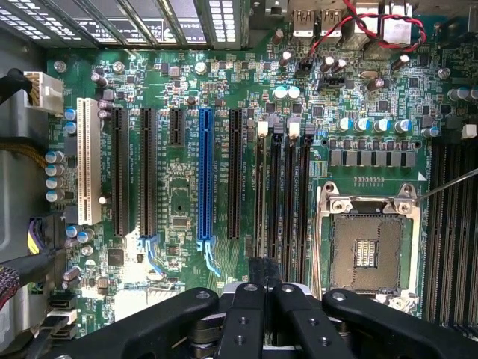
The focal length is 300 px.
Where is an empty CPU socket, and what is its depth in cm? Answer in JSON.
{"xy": [365, 240], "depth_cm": 21.0}
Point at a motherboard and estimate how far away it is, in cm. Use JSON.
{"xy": [183, 205], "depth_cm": 21.0}
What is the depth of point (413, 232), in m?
0.21
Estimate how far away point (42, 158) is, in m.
0.20
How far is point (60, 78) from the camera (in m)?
0.20
